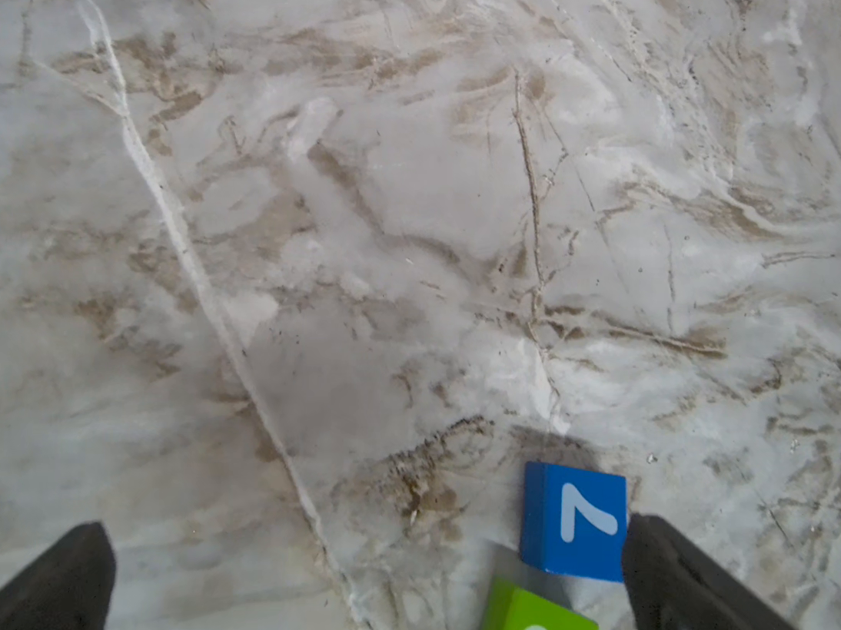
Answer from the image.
Would moving the gripper left in the camera's view bring it closer to the blue cube at <573, 538>?
no
Which half of the photo could be discarded by mistake without losing the blue cube at <573, 538>, right or left?
left
